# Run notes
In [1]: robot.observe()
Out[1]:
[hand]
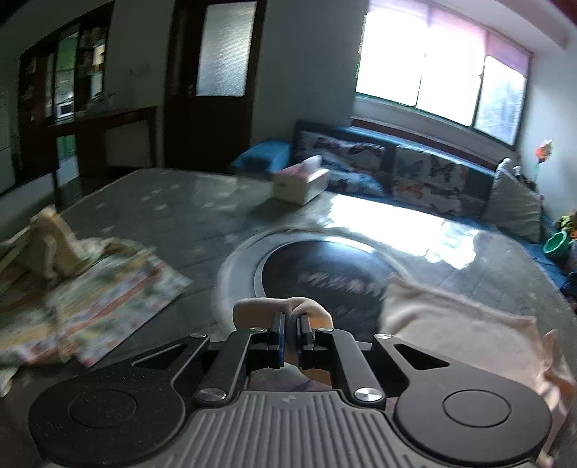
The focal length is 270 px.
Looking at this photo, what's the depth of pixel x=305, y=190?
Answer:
54.6 cm
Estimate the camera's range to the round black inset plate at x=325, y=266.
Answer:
39.8 cm
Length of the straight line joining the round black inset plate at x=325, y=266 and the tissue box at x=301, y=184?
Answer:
22.1 cm
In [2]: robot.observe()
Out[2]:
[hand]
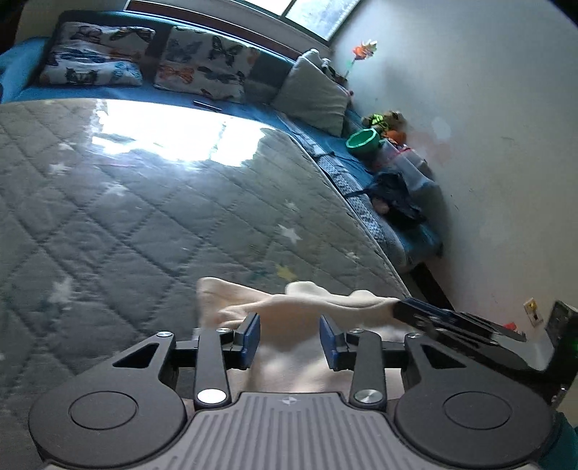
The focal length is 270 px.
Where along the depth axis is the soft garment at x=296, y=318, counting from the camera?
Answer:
19.1 cm
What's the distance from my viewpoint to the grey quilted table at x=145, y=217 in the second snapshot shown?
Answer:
21.5 cm
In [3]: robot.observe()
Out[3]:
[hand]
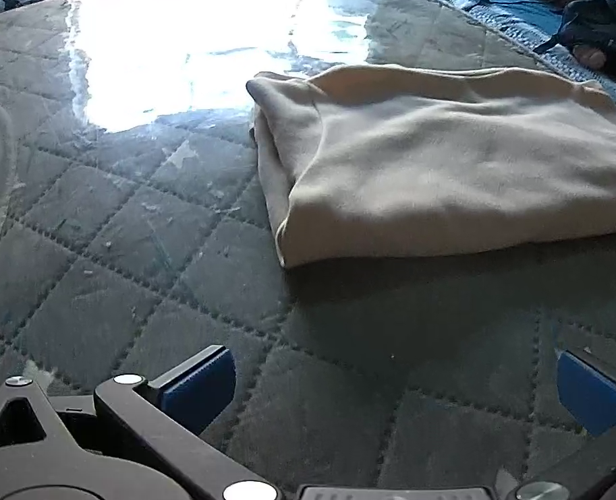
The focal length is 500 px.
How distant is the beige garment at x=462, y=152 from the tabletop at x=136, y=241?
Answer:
17.9 cm
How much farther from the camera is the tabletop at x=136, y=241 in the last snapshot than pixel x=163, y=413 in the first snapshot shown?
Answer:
18.2 cm
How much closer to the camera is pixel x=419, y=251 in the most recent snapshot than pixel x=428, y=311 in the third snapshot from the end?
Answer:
10.0 cm
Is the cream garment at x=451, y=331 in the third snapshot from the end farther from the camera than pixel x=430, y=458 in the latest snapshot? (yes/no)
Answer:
Yes
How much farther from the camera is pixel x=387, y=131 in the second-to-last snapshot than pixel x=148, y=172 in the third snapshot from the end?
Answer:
123.1 cm
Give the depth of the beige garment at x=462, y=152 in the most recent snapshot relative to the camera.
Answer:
26.4 cm
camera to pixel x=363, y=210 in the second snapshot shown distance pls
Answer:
133.2 cm
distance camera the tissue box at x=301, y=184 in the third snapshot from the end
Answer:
54.3 cm
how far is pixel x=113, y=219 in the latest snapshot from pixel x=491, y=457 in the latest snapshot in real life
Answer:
20.2 cm
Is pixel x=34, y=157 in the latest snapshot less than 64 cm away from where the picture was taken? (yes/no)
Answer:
Yes
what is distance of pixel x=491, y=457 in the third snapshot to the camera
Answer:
16.3 cm
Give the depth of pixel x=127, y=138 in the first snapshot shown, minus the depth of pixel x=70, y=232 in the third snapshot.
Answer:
189.6 cm
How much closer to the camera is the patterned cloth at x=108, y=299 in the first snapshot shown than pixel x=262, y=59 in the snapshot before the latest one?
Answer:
118.7 cm
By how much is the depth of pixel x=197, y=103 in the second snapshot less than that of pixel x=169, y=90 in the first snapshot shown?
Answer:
72.5 cm
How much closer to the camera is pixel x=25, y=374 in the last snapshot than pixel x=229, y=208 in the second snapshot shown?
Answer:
10.7 cm
